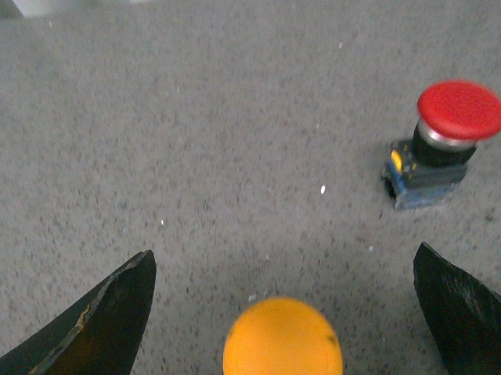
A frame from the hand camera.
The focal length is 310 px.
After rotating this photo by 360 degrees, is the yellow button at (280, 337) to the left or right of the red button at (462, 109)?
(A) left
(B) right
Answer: A
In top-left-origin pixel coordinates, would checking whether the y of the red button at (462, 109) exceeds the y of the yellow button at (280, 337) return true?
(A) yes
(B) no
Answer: B
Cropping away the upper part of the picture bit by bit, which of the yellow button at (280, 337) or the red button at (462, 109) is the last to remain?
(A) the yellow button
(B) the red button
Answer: A
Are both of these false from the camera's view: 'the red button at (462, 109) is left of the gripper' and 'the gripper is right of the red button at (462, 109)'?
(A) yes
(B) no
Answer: A
